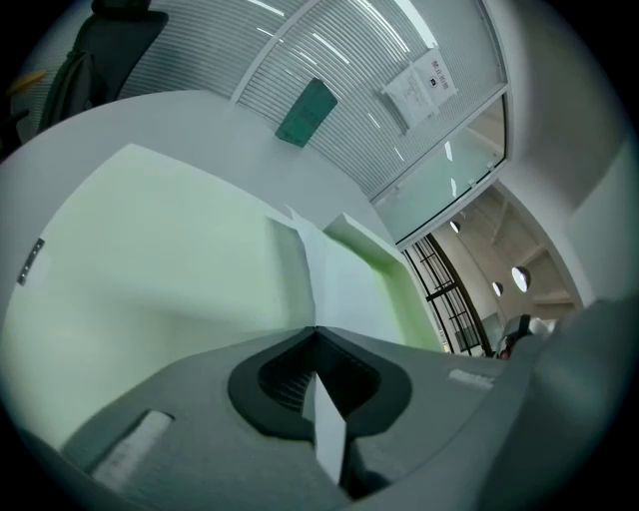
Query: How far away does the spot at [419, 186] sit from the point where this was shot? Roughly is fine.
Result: 137 centimetres.
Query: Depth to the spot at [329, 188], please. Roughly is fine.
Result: 48 centimetres.
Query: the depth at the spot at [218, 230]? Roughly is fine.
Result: 14 centimetres.
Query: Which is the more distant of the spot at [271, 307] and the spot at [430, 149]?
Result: The spot at [430, 149].
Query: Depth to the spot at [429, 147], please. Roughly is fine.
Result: 81 centimetres.
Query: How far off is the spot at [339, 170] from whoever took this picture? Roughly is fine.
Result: 88 centimetres.
